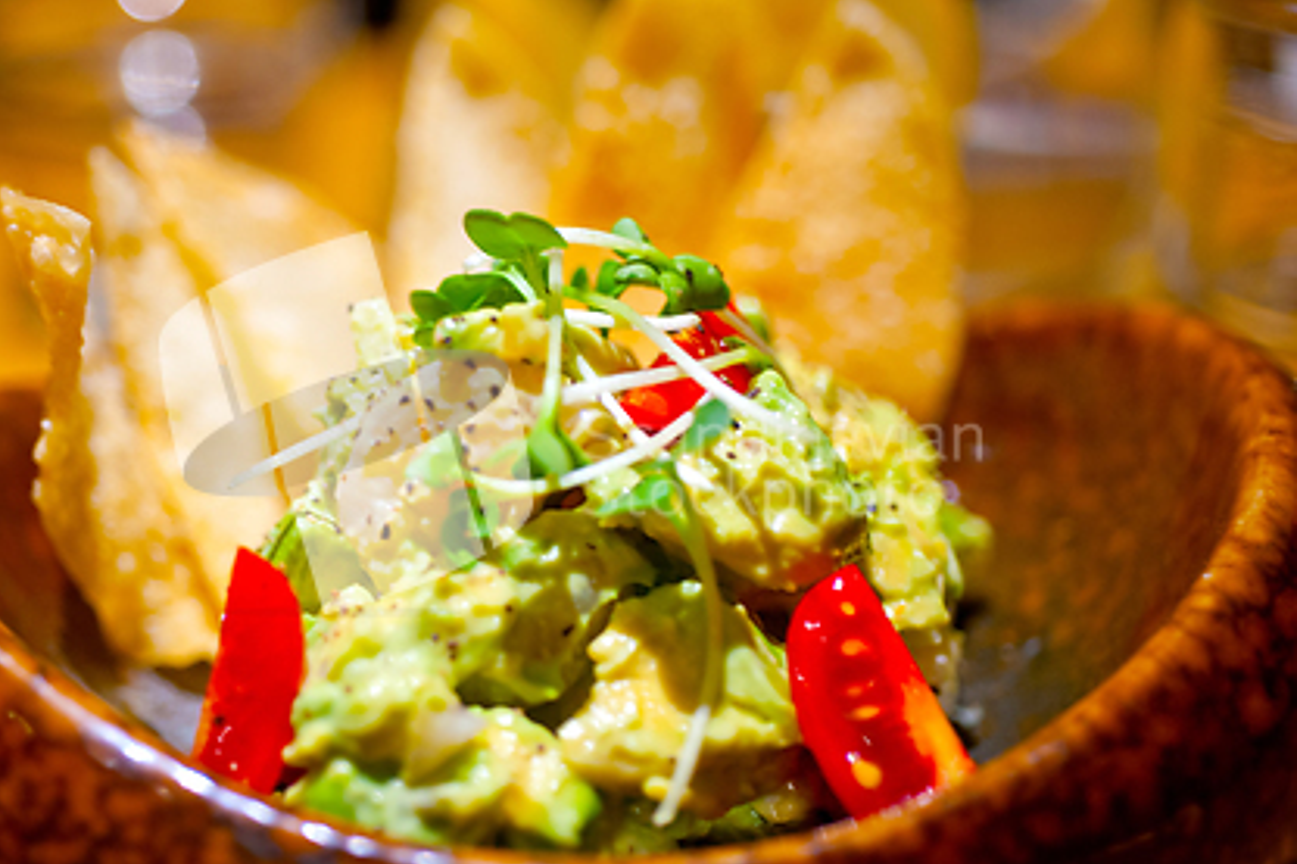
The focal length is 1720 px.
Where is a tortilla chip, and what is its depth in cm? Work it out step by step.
Position in the image: (101, 460)
Endpoints: (26, 198), (163, 659)
Span in pixels = √((163 - 26)² + (659 - 198)²) = 481 px
Physical span ≈ 6.8 cm
Distance from the camera = focal length · physical span / span in pixels = 1720 · 6.8 / 481 = 24.3 cm
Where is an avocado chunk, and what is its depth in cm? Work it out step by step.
Position in the image: (668, 703)
Endpoints: (597, 675), (796, 740)
Span in pixels = √((796 - 597)² + (740 - 675)²) = 209 px
Physical span ≈ 2.4 cm
Distance from the camera = focal length · physical span / span in pixels = 1720 · 2.4 / 209 = 19.8 cm
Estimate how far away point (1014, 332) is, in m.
0.284
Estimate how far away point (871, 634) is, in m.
0.205
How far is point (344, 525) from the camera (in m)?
0.218
